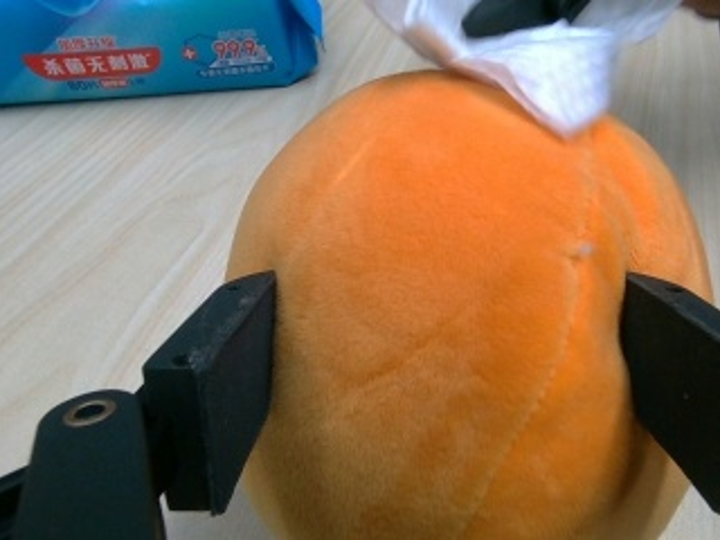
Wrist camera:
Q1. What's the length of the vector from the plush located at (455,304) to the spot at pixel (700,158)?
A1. roughly 23.4 centimeters

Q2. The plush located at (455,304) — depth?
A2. I'd say 7.2 centimeters.

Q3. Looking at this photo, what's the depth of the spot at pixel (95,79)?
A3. I'd estimate 25.5 centimeters.

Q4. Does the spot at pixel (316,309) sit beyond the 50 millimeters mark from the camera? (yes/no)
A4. Yes

